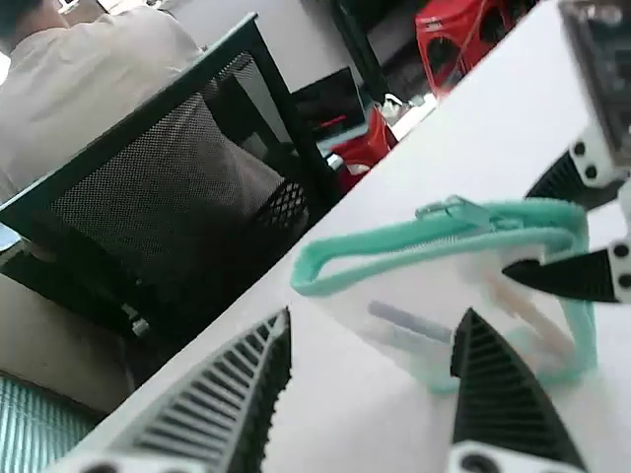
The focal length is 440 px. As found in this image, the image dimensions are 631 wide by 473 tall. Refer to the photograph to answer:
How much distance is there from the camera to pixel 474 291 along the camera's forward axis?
238 millimetres

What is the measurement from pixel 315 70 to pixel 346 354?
2.460 meters

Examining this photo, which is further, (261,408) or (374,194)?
(374,194)

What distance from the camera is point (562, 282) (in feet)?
0.613

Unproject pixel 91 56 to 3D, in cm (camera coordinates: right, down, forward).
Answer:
(-39.9, -31.8, 79.2)

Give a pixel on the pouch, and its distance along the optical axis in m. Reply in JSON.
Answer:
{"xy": [444, 286], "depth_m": 0.236}

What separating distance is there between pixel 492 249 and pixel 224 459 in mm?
165

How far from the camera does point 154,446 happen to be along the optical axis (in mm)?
83

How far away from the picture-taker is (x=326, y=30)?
2606 millimetres

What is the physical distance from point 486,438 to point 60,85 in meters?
0.900

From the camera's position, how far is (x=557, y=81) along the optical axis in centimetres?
55.6

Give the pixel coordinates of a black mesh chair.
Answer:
[169, 196]

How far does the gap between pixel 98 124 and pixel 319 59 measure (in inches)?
81.62

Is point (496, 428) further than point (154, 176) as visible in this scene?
No

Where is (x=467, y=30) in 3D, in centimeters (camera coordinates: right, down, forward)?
(67.0, -91.2, 197.9)

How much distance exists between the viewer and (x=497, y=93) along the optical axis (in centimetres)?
59.9

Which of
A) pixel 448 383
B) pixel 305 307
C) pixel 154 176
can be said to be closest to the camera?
pixel 448 383

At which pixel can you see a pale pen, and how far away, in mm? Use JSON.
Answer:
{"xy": [527, 309], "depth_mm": 249}

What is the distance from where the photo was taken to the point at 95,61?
79.1 cm

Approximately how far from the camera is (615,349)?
1.045 ft
